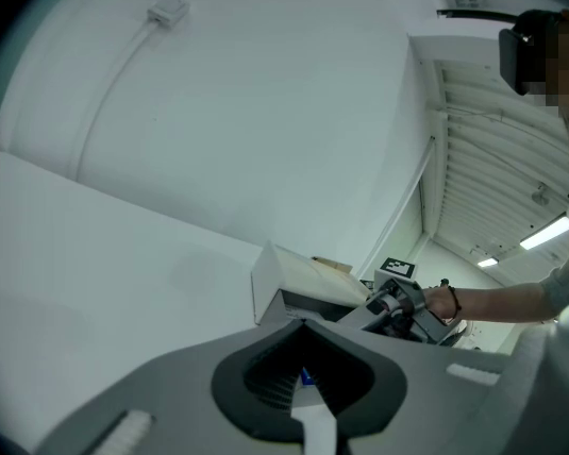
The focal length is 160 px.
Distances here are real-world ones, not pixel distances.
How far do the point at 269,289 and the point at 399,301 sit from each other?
0.200 meters

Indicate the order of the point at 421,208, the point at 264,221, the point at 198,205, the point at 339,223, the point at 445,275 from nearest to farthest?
the point at 198,205
the point at 264,221
the point at 339,223
the point at 421,208
the point at 445,275

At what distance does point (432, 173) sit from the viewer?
5.603ft

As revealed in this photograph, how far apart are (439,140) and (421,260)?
152.70 inches

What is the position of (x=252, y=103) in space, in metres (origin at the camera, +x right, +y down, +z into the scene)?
(-0.106, -0.384, 0.436)

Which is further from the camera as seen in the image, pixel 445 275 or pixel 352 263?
pixel 445 275

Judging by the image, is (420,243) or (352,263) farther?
(420,243)

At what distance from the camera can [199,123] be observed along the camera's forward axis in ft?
1.288

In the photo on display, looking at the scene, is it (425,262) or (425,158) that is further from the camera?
(425,262)

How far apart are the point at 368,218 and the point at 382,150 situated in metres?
0.501

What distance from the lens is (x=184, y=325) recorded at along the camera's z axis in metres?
0.157

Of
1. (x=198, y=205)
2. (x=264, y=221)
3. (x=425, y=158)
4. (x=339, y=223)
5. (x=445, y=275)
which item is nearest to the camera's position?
(x=198, y=205)

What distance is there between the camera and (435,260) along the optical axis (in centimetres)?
348.9

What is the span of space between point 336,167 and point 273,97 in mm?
421

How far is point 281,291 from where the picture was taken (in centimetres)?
19.7

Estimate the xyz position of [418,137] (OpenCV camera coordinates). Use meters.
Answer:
(1.192, -0.859, 1.083)

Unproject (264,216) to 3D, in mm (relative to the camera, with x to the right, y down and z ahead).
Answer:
(-81, -45, 640)

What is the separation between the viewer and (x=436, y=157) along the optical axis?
1.436 m

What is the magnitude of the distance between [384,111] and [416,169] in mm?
987

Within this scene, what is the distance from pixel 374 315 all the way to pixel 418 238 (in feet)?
16.494

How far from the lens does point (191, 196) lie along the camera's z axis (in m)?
0.468

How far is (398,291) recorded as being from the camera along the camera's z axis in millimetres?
201

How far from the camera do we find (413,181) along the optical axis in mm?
1318
